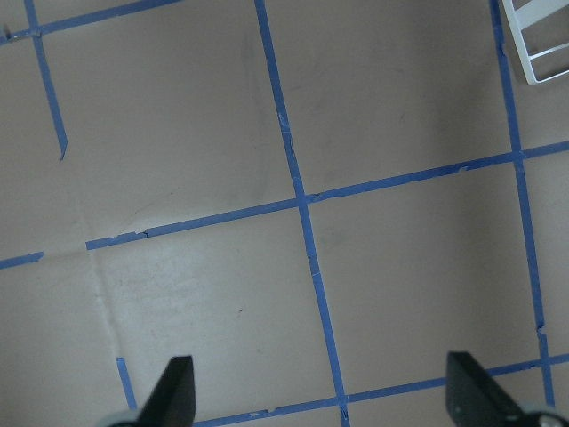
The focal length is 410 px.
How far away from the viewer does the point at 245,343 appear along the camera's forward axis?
482 millimetres

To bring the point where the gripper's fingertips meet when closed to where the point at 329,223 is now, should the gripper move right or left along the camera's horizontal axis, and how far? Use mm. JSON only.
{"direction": "right", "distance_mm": 36}

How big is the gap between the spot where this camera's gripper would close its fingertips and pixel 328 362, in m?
0.345

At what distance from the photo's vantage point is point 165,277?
474 millimetres

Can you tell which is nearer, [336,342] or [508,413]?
[508,413]

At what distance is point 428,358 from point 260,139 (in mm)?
315

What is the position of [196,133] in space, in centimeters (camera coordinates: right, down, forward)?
(-9.9, -8.7, 45.3)

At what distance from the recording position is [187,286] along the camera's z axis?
0.475 metres

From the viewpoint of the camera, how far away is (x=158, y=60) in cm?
44.5

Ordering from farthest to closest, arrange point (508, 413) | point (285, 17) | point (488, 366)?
1. point (488, 366)
2. point (285, 17)
3. point (508, 413)

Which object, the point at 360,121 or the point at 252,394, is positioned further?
the point at 252,394

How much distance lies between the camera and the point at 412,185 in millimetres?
454

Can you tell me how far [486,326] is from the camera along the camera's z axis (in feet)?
1.549

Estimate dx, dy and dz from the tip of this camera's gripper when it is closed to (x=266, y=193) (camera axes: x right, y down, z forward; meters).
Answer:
(-0.034, -0.080, 0.299)

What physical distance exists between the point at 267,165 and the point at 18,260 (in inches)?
12.13

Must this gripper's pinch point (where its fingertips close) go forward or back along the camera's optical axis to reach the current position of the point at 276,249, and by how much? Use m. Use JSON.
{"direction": "forward", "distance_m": 0.307}

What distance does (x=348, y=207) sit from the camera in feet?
1.506

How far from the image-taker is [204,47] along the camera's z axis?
0.442 meters

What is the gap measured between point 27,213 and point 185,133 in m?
0.204

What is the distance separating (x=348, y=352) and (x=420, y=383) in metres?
0.094

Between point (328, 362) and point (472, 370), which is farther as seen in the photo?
point (328, 362)

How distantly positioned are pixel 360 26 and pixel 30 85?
0.363 metres

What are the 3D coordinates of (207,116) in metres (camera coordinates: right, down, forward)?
(-0.086, -0.105, 0.451)

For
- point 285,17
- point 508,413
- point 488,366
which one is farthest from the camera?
point 488,366

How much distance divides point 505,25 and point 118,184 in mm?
449

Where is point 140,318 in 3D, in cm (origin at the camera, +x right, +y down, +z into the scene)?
(-17.0, 12.3, 48.1)

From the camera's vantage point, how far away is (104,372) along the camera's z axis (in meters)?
0.490
